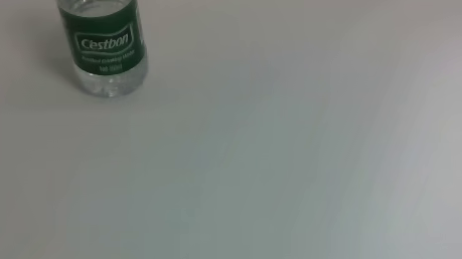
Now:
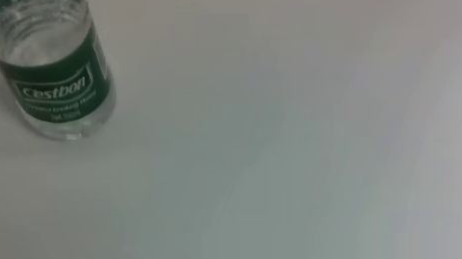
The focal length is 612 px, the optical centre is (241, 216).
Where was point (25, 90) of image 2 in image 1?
[83, 42]
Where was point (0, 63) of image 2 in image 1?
[64, 16]
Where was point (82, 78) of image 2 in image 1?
[126, 35]
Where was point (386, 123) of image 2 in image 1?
[355, 90]
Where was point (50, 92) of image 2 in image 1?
[102, 44]
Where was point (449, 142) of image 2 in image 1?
[404, 103]
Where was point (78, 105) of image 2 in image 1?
[121, 59]
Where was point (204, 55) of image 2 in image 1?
[215, 44]
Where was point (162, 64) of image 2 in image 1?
[182, 49]
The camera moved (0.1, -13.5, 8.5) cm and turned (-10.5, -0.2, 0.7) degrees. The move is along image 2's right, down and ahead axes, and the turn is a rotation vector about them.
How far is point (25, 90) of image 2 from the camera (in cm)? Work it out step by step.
Same point in image 1: (83, 42)
Lens distortion: small
Without the rotation = (83, 42) rotated by (10.5, 0.2, -0.7) degrees = (71, -85)
Disparity in y = -85 - 90 = -175 px
Pixels from centre = -85 - 216 = -301 px
Depth = (focal length × move down - pixels from centre × move ahead) / disparity = (612 × (-13.5) - (-301) × 8.5) / (-175) = (-8262 - (-2558.5)) / (-175) = -5703.5 / (-175) = 32.6 cm
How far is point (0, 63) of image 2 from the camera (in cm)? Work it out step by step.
Same point in image 1: (64, 16)
Lens distortion: small
Without the rotation = (64, 16) rotated by (10.5, 0.2, -0.7) degrees = (49, -115)
Disparity in y = -115 - 63 = -178 px
Pixels from centre = -115 - 216 = -331 px
Depth = (focal length × move down - pixels from centre × move ahead) / disparity = (612 × (-13.5) - (-331) × 8.5) / (-178) = (-8262 - (-2813.5)) / (-178) = -5448.5 / (-178) = 30.6 cm
